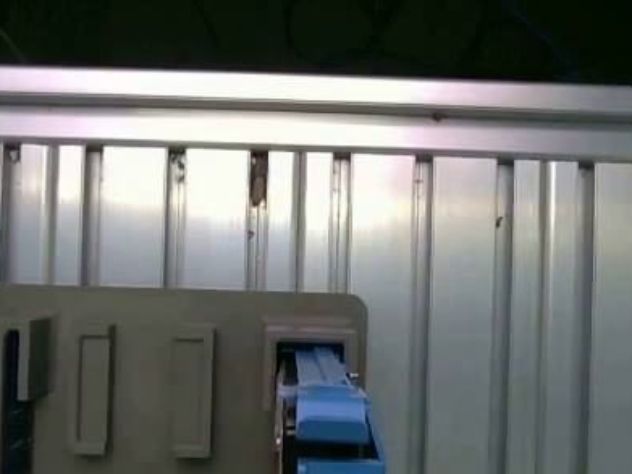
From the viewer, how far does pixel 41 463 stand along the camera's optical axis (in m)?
0.289

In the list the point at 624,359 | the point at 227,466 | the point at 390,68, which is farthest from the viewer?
the point at 390,68

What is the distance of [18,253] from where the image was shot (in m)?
0.304

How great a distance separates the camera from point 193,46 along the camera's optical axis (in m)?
1.159

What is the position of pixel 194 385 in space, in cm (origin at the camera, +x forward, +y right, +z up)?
(28.7, -5.5, -6.8)

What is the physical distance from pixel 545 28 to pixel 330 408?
118.4 centimetres

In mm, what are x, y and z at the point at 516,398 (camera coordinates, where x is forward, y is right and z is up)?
(312, 98, -79)

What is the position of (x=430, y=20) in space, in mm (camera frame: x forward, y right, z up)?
(1173, 205, 388)

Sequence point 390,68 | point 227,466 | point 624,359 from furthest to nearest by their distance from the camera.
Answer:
point 390,68 > point 624,359 > point 227,466

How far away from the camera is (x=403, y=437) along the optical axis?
305mm

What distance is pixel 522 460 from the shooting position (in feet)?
1.017

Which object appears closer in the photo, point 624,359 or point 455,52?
point 624,359

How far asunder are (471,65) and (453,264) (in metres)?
0.939

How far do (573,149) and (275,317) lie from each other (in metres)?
0.167

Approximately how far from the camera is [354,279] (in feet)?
1.018

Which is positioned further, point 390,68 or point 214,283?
point 390,68

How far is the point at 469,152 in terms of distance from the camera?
0.318 metres

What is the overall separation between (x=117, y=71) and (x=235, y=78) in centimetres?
5.8

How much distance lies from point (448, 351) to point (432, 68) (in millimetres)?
941

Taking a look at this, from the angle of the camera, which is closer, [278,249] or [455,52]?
[278,249]

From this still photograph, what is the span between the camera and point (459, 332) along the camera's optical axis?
312 millimetres

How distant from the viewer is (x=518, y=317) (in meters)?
0.314

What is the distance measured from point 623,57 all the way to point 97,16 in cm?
95.1
